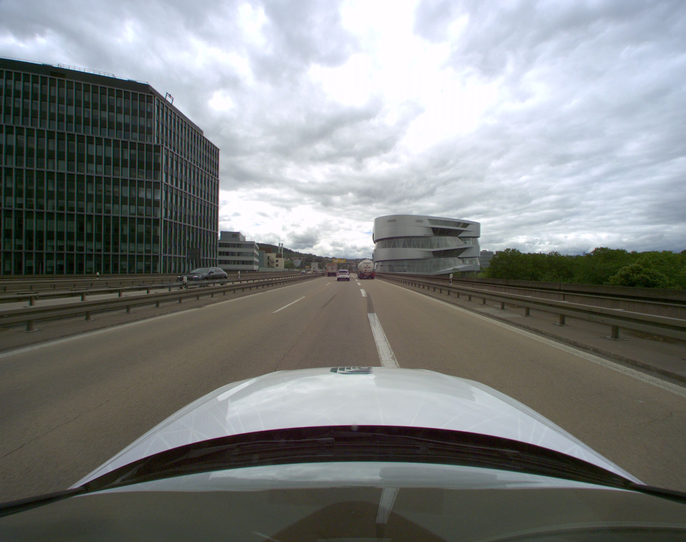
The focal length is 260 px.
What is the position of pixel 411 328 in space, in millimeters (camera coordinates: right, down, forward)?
(1677, 1525, 6712)

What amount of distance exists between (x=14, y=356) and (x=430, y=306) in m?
11.3

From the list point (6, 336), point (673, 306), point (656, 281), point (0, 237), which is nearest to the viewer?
point (673, 306)

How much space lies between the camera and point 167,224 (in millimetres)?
61447

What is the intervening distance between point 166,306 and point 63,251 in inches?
2723

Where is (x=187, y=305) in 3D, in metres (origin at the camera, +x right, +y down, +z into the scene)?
(-6.98, 1.56, 11.18)

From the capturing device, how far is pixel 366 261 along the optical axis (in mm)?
43318

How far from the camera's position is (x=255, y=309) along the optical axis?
10.4 m

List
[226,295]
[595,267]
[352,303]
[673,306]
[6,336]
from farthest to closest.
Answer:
[595,267] → [226,295] → [352,303] → [6,336] → [673,306]

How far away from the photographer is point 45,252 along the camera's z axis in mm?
53743

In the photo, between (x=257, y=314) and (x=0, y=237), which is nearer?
(x=257, y=314)

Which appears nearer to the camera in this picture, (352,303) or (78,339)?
(78,339)

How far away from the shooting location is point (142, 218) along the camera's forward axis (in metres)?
58.7

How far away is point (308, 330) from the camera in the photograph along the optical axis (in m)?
6.53

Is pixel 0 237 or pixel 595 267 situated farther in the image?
pixel 0 237

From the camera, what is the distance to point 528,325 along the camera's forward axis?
21.8 ft

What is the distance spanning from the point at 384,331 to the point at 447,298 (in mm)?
7721

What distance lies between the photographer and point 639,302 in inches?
225

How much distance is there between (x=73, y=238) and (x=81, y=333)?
235ft

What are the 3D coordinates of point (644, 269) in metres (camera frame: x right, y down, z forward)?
(36.27, 0.02, 31.39)

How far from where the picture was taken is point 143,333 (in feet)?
21.3

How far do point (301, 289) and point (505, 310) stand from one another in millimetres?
15549

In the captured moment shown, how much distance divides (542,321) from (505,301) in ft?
5.26
